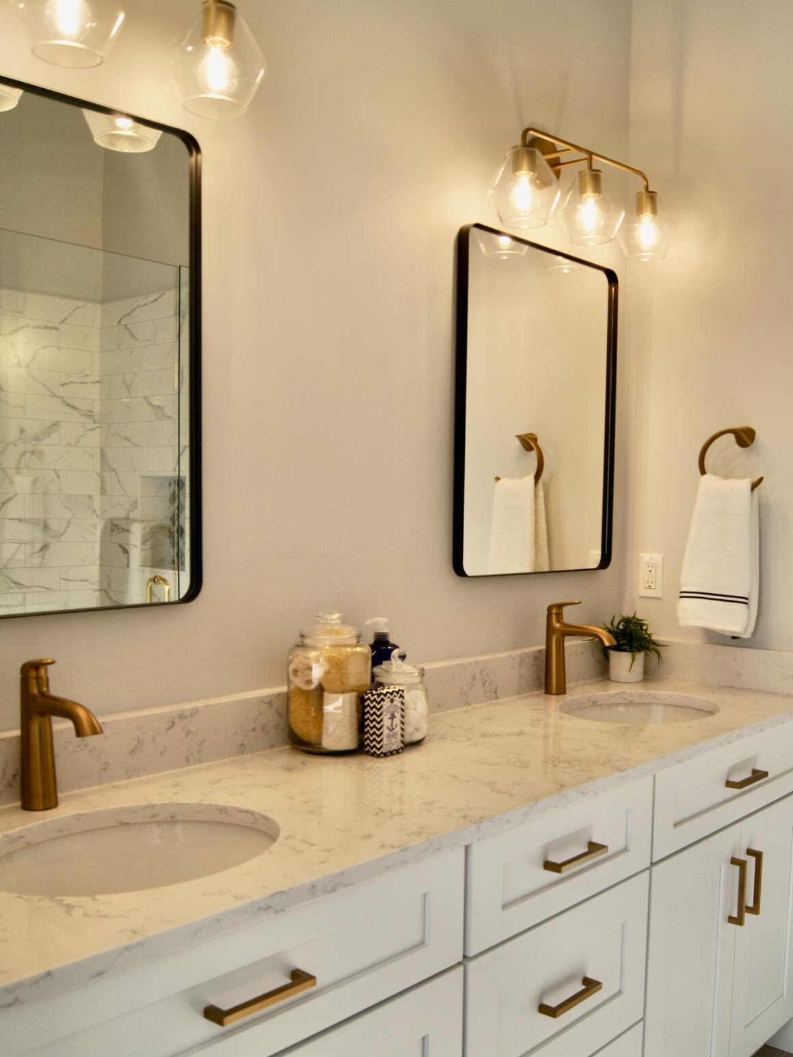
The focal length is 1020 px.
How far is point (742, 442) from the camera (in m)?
2.519
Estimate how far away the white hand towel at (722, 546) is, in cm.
256.3
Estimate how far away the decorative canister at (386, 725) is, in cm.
185.7
